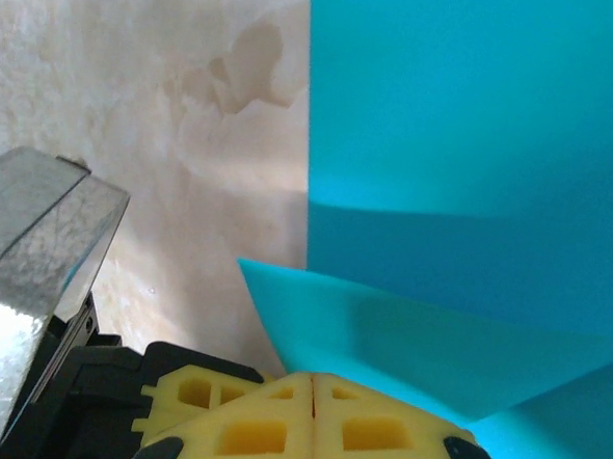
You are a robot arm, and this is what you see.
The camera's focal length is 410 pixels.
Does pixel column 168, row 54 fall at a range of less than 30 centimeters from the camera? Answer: Yes.
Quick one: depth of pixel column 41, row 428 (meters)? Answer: 0.097 meters.
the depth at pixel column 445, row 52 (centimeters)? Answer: 9.0 centimeters.
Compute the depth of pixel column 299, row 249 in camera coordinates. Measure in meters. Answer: 0.132 meters.
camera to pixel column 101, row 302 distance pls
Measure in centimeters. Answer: 27.3 centimeters.
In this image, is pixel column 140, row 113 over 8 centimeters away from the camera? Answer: Yes.
